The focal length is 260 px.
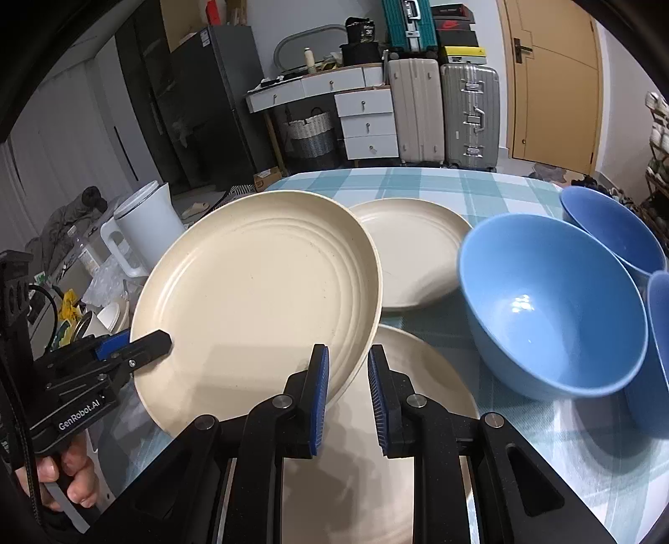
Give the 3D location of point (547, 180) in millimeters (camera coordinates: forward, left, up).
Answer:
(1364, -1518, 823)

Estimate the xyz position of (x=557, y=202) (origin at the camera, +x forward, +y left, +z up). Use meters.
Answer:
(0.352, -0.410, 0.169)

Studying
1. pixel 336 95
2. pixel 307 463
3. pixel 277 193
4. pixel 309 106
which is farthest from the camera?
pixel 309 106

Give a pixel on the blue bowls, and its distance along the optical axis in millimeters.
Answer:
[551,305], 201 millimeters

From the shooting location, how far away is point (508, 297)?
8.60 inches

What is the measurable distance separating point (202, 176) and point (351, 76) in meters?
1.744

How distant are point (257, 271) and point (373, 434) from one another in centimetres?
15.9

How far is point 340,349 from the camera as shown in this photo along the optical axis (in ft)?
0.499

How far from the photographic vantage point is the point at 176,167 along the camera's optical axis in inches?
82.95

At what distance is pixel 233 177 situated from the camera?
1.997 metres

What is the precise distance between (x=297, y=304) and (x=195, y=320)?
0.093m

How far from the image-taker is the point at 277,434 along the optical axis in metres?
0.064

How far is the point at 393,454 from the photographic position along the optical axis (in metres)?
0.064

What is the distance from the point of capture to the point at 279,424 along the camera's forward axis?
6.8 cm

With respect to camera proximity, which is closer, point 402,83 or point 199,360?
point 199,360

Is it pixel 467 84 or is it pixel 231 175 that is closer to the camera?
pixel 467 84

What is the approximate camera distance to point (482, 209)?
1.193ft

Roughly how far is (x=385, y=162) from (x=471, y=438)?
74.37 inches
